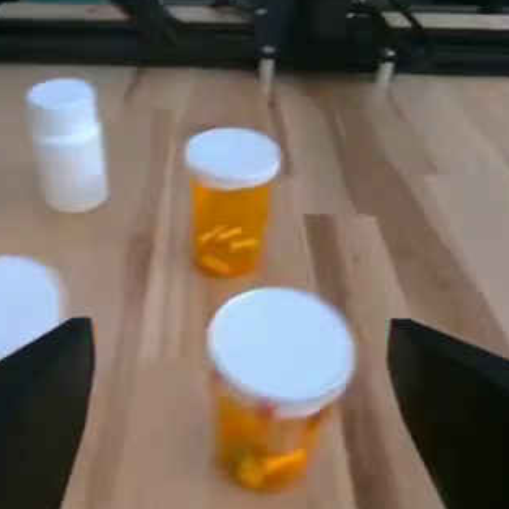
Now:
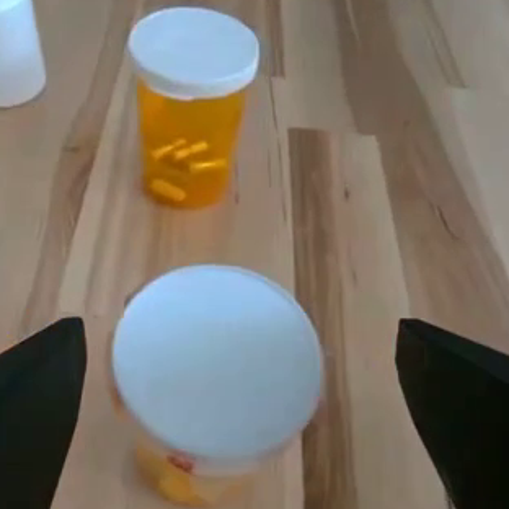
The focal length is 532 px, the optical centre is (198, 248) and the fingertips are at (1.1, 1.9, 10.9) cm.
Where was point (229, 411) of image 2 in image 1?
[294, 374]
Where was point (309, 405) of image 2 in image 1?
[348, 369]
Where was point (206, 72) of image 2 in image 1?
[243, 170]
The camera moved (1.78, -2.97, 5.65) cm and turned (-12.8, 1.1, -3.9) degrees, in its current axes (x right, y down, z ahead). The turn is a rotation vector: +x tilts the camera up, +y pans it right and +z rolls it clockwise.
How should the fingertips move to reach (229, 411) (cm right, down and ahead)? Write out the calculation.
Match in image 1: (294, 374)
Lens distortion: small
Corrected for the turn = (294, 374) rotated by (12.8, -1.1, 3.9) degrees = (276, 258)
Disparity in y = 258 - 411 = -153 px
Pixels from centre = 258 - 248 = 10 px
Depth = (focal length * move down - pixels from centre * move ahead) / disparity = (532 * (-2.97) - 10 * 5.65) / (-153) = (-1580.04 - 56.5) / (-153) = -1636.54 / (-153) = 10.7 cm
Right of the camera = (x - centre x) * depth / focal length = (229 - 198) * 10.7 / 532 = 0.6 cm
Down from the camera = (y - centre y) * depth / focal length = (411 - 248) * 10.7 / 532 = 3.3 cm
From the fingertips = (right, down, depth) - fingertips = (0.6, 3.3, 10.7) - (1.1, 1.9, 10.9) = (-0.5, 1.4, -0.2) cm
If I closed now, would that point be between the fingertips? maybe
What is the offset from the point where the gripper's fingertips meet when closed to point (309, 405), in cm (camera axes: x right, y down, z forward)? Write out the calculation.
Match in image 1: (348, 369)
Lens distortion: small
Corrected for the turn = (348, 369) rotated by (12.8, -1.1, 3.9) degrees = (329, 257)
Disparity in y = 257 - 405 = -148 px
Pixels from centre = 257 - 248 = 9 px
Depth = (focal length * move down - pixels from centre * move ahead) / disparity = (532 * (-2.97) - 9 * 5.65) / (-148) = (-1580.04 - 50.85) / (-148) = -1630.89 / (-148) = 11.0 cm
Right of the camera = (x - centre x) * depth / focal length = (309 - 198) * 11.0 / 532 = 2.3 cm
Down from the camera = (y - centre y) * depth / focal length = (405 - 248) * 11.0 / 532 = 3.2 cm
From the fingertips = (right, down, depth) - fingertips = (2.3, 3.2, 11.0) - (1.1, 1.9, 10.9) = (1.2, 1.3, 0.1) cm
If I closed now, would that point be between the fingertips? maybe
